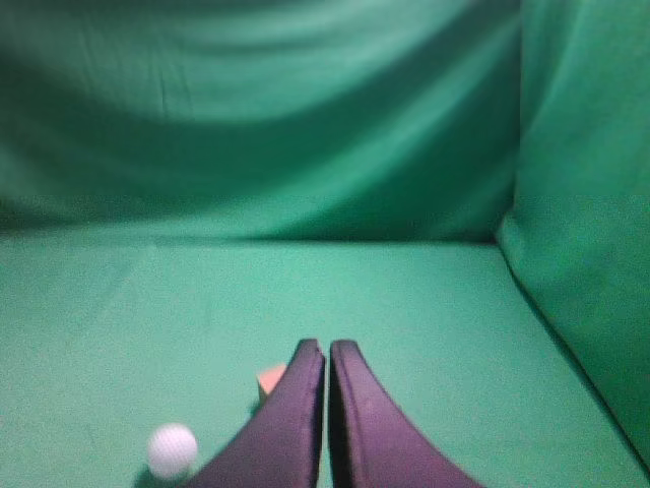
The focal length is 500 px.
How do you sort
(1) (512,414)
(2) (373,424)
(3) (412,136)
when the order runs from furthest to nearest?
(3) (412,136), (1) (512,414), (2) (373,424)

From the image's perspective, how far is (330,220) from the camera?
1.927 ft

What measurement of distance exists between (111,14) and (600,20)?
1.350 ft

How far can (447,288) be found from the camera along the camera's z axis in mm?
557

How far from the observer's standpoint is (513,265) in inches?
22.69

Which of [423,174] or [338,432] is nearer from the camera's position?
[338,432]

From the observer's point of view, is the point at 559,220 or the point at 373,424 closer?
the point at 373,424

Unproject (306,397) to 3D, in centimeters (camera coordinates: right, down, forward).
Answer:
(-0.4, 3.0, 8.8)

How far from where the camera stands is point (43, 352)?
422 millimetres

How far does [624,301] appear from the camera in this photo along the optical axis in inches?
15.56

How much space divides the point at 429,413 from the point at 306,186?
267 millimetres

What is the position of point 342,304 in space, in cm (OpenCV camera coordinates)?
(1.6, 8.2, 52.0)

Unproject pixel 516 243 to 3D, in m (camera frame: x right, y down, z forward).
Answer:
(0.216, 0.020, 0.572)

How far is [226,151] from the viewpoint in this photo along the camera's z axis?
0.527 m

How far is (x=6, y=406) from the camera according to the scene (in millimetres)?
373

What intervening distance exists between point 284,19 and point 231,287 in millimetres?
267

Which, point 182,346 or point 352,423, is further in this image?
point 182,346

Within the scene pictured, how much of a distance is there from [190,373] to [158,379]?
2.5 centimetres

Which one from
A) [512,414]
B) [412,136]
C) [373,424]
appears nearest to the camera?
[373,424]

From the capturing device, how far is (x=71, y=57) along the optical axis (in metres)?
0.464

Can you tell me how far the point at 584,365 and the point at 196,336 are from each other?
0.349m

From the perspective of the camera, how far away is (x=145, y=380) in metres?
0.404

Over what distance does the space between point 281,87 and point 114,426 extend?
0.330 m
